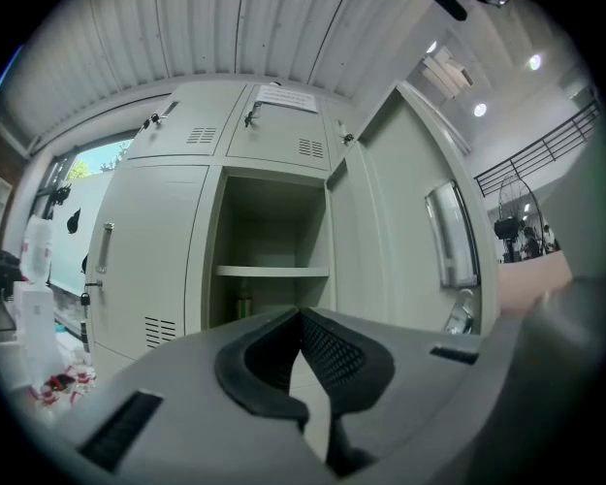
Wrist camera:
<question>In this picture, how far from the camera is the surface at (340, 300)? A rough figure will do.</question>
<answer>0.27 metres.</answer>
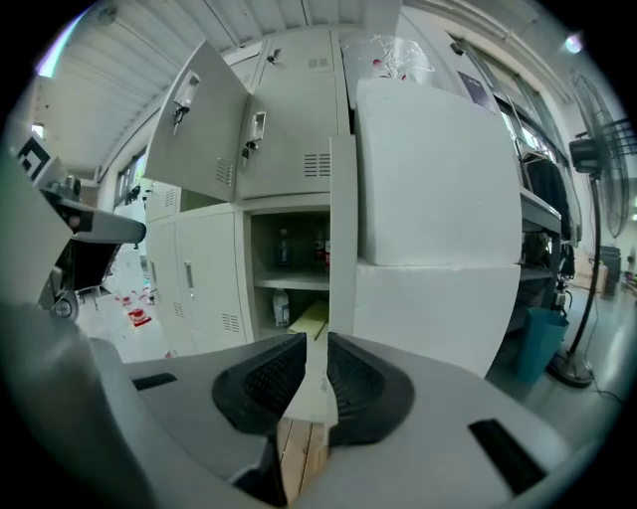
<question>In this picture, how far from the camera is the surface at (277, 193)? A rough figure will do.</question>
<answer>0.35 metres.</answer>
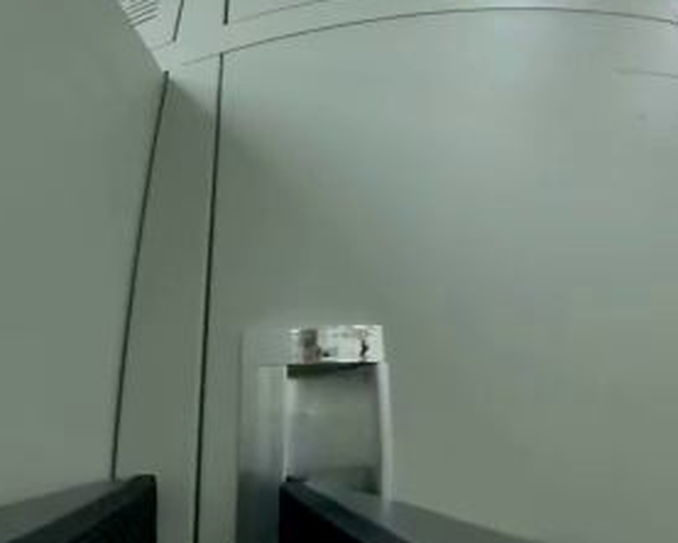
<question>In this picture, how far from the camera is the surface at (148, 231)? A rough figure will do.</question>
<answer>0.13 metres.</answer>
